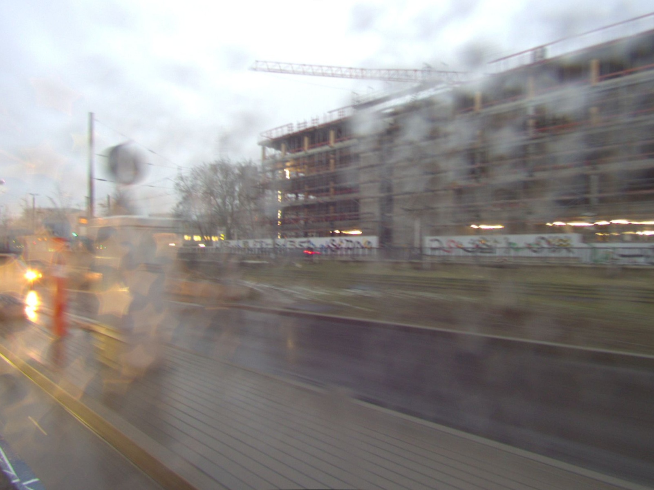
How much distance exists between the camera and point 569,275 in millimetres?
22569

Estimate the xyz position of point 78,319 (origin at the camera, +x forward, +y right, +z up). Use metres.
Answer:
(10.47, -6.44, -1.88)

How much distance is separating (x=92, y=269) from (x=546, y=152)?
142 ft

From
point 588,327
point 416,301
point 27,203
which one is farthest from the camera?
point 27,203

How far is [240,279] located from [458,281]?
12.4m

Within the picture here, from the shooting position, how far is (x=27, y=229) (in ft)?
116

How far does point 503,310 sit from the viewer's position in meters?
9.38

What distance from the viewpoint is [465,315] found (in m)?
8.65

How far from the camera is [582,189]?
37818mm

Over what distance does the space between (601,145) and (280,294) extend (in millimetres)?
39931

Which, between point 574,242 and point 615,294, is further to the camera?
point 574,242

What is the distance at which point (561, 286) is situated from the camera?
17.2m

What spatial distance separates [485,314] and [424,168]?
43.1 m

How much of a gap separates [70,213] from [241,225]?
14875 millimetres

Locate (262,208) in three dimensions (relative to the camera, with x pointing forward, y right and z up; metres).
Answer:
(70.48, -11.15, 6.16)

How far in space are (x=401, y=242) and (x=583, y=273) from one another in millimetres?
26596

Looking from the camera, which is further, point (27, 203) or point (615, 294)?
point (27, 203)

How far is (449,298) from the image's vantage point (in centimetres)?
1299

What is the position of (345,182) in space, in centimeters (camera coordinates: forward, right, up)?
(6133, 280, 910)

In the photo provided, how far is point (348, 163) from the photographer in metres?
65.6

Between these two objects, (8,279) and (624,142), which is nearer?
(8,279)

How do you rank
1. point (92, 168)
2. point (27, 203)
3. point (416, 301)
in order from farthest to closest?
point (27, 203) → point (92, 168) → point (416, 301)

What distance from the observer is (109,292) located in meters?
19.0
